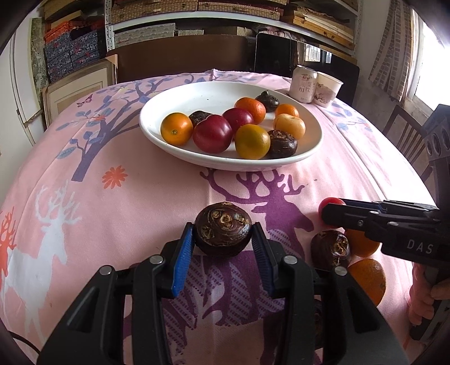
Operator: For this image, determine the depth of the white plate. In m, please. Leave out the unit.
Robot: 0.304
Operator: Depth of the dark fruit at (222, 232) from the viewer (m)? Leave out the unit.
Robot: 0.108
Operator: What distance is there between the white plate at (213, 97) and the paper cup at (327, 89) (m)? Leave out the unit.
Robot: 0.284
